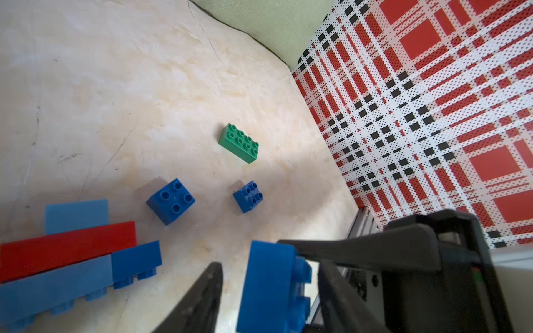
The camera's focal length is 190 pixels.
the heart L/R: left
fingertips to the long blue brick: 0.8 inches
end effector to the heart axial: 0.8 inches
